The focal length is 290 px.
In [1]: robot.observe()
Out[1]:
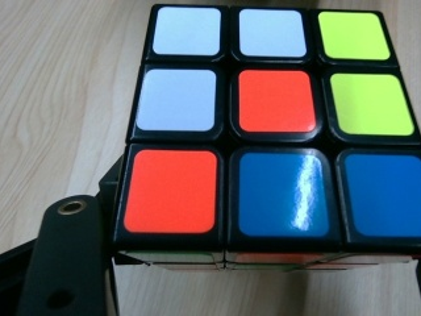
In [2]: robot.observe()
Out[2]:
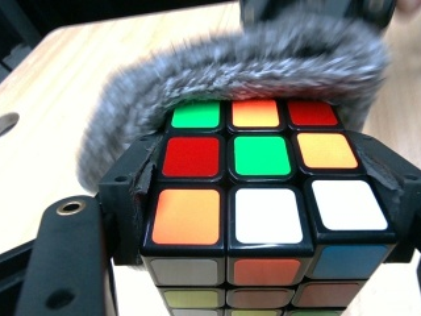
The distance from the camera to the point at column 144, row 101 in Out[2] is 11.6 centimetres.
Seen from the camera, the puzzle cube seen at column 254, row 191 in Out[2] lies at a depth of 8.0 centimetres.
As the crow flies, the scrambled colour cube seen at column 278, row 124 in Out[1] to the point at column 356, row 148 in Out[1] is 2.0 centimetres.
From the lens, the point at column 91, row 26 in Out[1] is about 20.0 centimetres away.
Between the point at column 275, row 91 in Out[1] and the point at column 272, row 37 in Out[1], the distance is 1.9 centimetres.
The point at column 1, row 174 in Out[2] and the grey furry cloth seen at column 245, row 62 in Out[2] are 33.7 centimetres apart.
